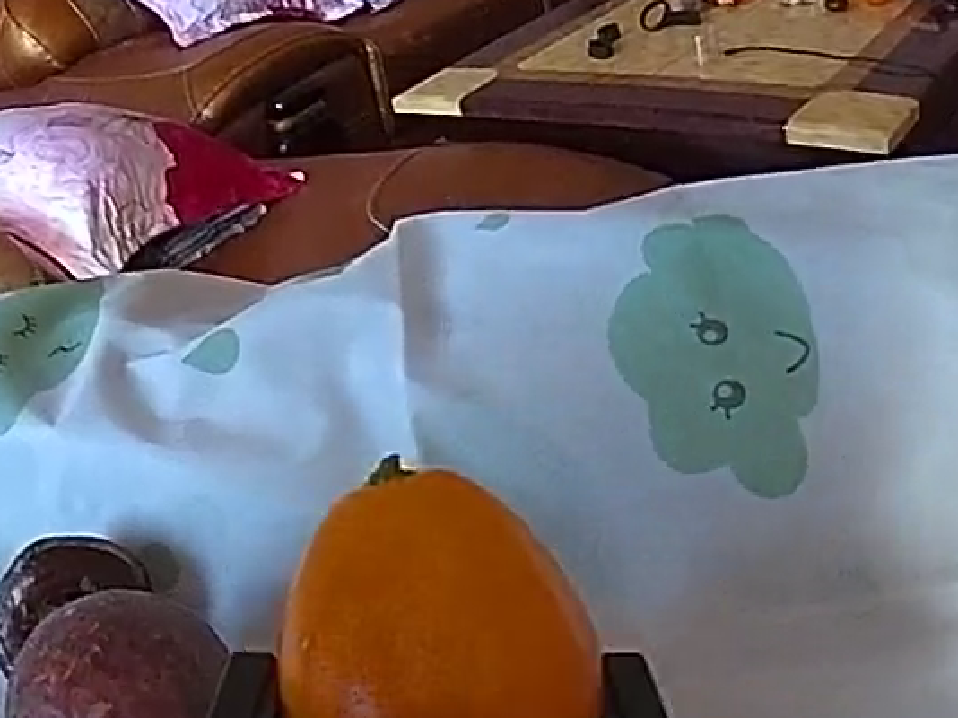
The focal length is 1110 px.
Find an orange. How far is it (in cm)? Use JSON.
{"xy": [438, 659], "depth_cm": 10.4}
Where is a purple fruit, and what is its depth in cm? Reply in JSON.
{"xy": [110, 684], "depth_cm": 18.6}
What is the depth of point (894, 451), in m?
0.215
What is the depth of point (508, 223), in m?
0.263
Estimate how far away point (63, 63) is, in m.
2.279
